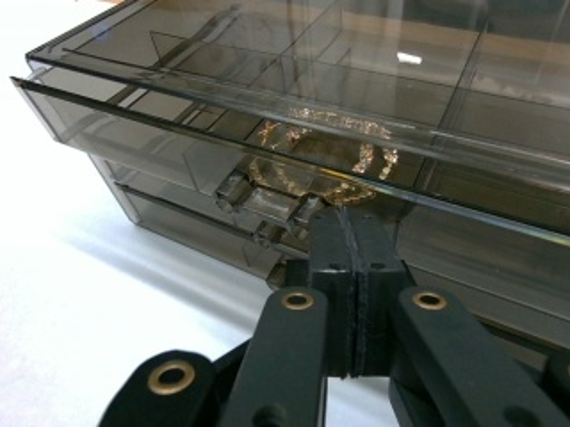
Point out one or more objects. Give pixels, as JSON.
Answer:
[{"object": "top drawer", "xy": [196, 134]}]

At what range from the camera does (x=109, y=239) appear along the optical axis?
0.227 m

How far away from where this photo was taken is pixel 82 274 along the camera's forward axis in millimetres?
213

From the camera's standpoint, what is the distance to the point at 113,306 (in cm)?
19.8

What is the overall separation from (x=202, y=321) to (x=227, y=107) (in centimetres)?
11.7

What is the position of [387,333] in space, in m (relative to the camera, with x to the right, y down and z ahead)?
(0.021, 0.025, 0.078)

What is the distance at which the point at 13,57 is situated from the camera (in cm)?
39.7

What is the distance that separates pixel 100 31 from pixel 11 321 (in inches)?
5.80

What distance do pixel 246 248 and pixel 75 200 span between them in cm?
13.6

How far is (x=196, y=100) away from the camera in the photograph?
0.378 ft

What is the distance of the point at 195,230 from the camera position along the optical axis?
0.197 m

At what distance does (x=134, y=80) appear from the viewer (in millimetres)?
134

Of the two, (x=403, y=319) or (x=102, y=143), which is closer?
(x=403, y=319)

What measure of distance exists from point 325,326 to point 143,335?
0.147 meters

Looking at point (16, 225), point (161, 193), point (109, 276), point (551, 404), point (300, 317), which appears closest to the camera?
point (551, 404)

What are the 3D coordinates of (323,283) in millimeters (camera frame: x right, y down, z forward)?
(8, 14, 78)

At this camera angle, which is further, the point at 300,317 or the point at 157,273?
the point at 157,273

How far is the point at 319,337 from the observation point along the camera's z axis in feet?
0.201
